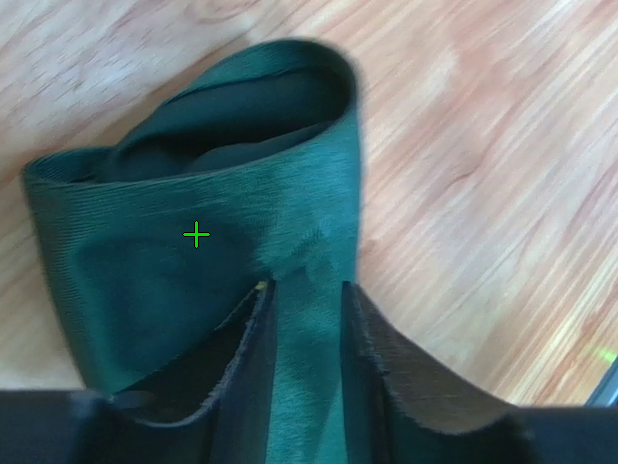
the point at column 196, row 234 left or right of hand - left
